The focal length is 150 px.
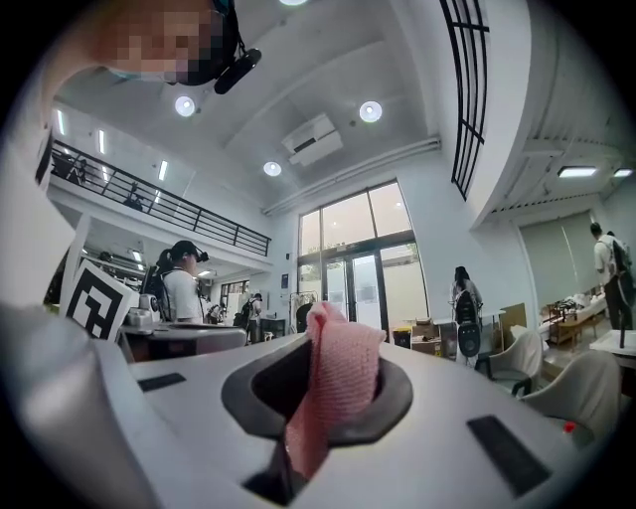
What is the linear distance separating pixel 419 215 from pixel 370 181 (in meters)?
1.820

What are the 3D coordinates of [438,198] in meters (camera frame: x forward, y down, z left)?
(2.878, -1.445, -2.788)

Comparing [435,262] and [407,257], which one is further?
[407,257]

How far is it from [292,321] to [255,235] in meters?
3.262

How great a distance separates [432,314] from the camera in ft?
8.207

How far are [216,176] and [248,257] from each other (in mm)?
2977

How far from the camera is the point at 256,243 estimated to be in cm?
513.2

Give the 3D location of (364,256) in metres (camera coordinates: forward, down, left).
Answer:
(3.903, -0.062, -1.154)

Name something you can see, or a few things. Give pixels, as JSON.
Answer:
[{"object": "cloth", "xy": [333, 383]}]

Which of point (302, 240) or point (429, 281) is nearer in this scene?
point (429, 281)

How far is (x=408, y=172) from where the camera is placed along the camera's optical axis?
3447mm

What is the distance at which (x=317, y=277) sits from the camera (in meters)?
4.472

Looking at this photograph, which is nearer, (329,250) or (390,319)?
(390,319)

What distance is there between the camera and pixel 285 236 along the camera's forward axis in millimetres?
5284

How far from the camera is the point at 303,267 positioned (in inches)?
190.68

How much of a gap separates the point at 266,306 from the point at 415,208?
5.318m

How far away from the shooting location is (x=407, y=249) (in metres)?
3.340

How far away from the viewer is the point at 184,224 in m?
3.206
